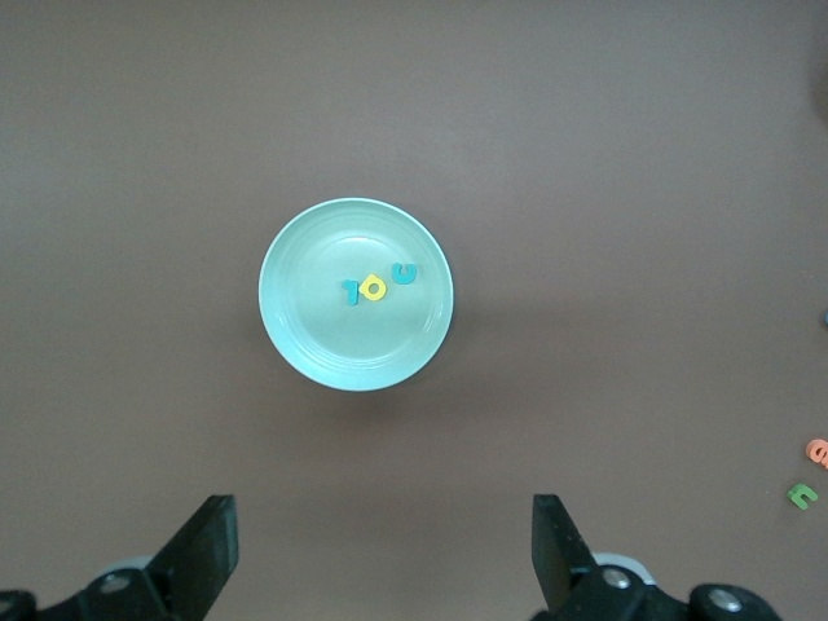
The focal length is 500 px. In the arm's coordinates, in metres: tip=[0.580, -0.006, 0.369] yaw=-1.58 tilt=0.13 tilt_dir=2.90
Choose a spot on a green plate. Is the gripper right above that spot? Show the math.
Green plate: pixel (311, 337)
Where the gripper would land: (418, 300)
Offset right in the image ~ -0.116 m
Offset up in the image ~ -0.038 m
Image right, in the arm's axes = (cos(yaw), sin(yaw)) = (cos(-1.58), sin(-1.58)) = (-0.009, -1.000)
Image up, in the arm's axes = (-sin(yaw), cos(yaw)) = (1.000, -0.009)
Move = offset right * image right + offset up * image up = -0.116 * (-0.009, -1.000) + (-0.038) * (1.000, -0.009) = (-0.037, 0.116) m
Target = tip + move = (0.580, -0.006) + (-0.037, 0.116) = (0.543, 0.110) m
Length of the move = sqrt((-0.037)**2 + 0.116**2) = 0.122 m
Lined up (within 0.02 m)? 0.122 >= 0.02, so no
